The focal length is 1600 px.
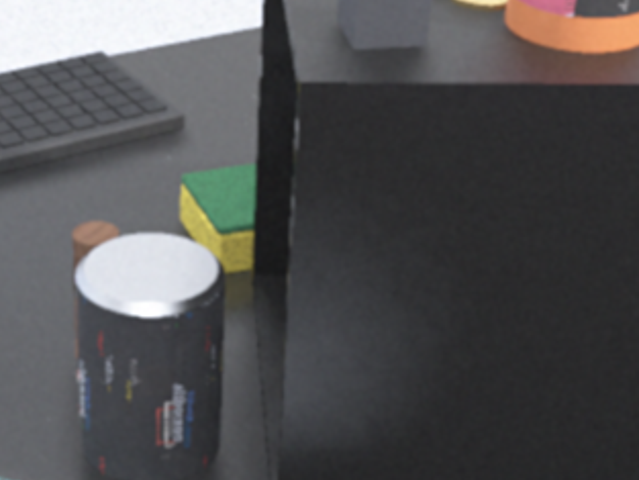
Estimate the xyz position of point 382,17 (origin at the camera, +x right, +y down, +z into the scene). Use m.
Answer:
(0.026, -0.093, 0.670)

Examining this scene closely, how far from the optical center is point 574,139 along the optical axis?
2.189 ft

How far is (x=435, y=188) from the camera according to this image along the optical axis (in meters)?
0.674

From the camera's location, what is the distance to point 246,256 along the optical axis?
0.987m

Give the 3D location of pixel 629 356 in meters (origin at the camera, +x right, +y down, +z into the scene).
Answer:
(0.135, 0.051, 0.725)

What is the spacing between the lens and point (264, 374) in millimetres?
887

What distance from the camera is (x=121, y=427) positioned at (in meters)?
0.787

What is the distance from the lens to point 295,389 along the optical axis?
72.0 cm

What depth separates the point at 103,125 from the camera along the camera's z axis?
1.125 metres

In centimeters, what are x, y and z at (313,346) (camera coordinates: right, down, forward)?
(-0.3, 4.7, 70.9)

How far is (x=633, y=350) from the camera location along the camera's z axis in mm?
723

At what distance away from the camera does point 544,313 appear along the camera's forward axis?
0.710 meters
